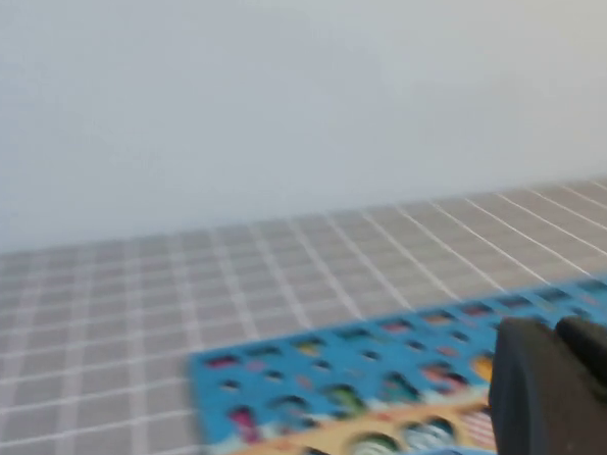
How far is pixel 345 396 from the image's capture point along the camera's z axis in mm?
442

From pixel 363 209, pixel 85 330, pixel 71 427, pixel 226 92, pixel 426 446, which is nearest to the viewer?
pixel 426 446

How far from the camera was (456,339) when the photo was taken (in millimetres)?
499

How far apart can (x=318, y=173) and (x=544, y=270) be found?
0.960ft

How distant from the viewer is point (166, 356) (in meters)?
0.515

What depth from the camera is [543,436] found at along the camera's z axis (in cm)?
7.0

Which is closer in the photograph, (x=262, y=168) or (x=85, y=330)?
(x=85, y=330)

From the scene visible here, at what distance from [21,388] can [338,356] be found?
0.810 feet

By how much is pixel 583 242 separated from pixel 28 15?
0.619 metres

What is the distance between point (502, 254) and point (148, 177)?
405mm

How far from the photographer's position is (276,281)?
2.063 feet

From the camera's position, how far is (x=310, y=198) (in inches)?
30.73

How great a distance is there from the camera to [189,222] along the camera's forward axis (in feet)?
2.486

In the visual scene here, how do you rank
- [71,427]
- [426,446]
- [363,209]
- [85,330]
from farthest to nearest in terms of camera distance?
[363,209], [85,330], [71,427], [426,446]

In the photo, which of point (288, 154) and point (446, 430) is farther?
point (288, 154)

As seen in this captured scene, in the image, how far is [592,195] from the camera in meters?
0.794

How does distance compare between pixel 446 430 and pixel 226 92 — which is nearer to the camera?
pixel 446 430

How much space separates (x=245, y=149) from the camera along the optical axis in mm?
737

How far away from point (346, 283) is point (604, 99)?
467 millimetres

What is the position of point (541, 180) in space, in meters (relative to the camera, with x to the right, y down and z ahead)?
(0.322, -0.064, 0.842)

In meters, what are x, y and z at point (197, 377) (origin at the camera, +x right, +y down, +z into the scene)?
(-0.081, 0.115, 0.477)

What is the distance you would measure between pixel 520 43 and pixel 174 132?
43.2cm

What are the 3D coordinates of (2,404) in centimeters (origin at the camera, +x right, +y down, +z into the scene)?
(-22.5, 13.2, 47.0)
